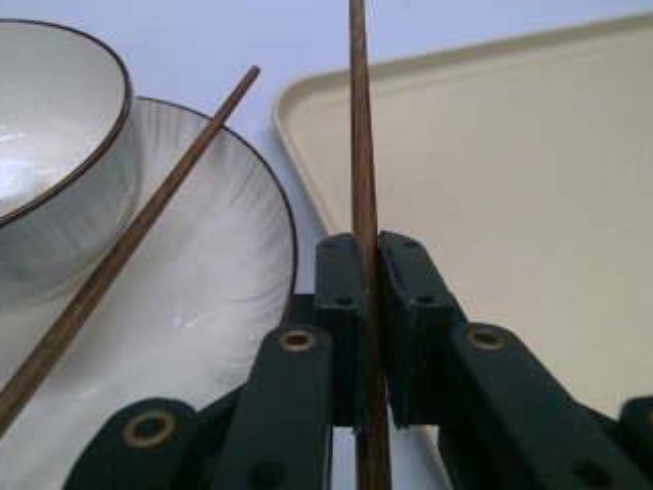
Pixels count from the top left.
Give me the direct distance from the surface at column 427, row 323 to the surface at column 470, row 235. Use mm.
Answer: 138 mm.
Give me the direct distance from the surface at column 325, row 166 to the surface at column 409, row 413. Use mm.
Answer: 162 mm.
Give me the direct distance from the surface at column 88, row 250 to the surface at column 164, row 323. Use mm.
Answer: 43 mm.
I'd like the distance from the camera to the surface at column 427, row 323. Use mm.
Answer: 75 mm.
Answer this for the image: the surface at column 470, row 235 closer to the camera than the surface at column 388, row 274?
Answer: No.
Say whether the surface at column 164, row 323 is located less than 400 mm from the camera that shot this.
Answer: Yes.
